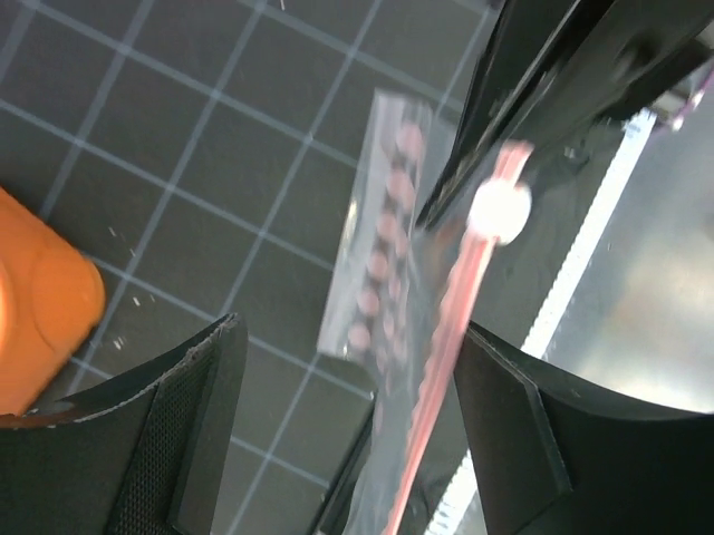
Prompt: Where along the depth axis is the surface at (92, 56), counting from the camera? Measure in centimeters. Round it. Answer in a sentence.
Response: The surface at (92, 56) lies at roughly 46 cm from the camera.

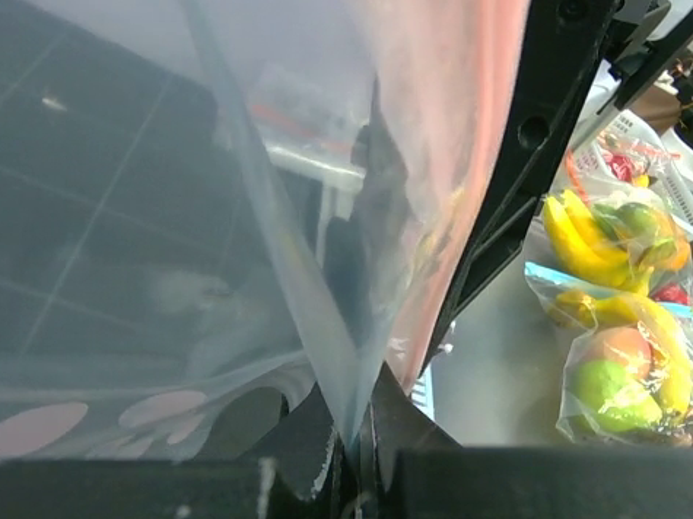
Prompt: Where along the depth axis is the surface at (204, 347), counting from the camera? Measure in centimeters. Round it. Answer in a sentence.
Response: The surface at (204, 347) lies at roughly 32 cm from the camera.

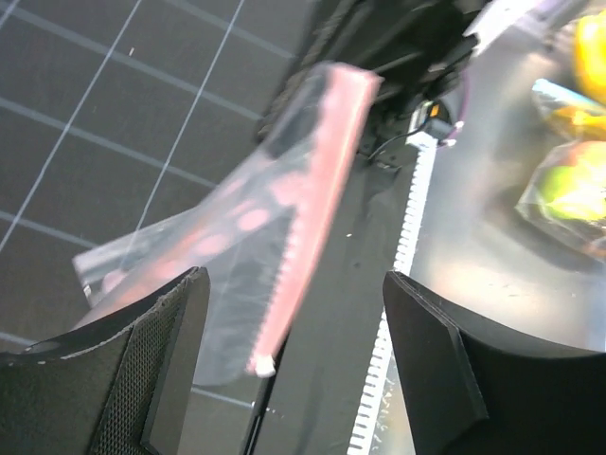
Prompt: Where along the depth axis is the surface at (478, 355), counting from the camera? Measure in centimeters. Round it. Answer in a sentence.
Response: The surface at (478, 355) lies at roughly 7 cm from the camera.

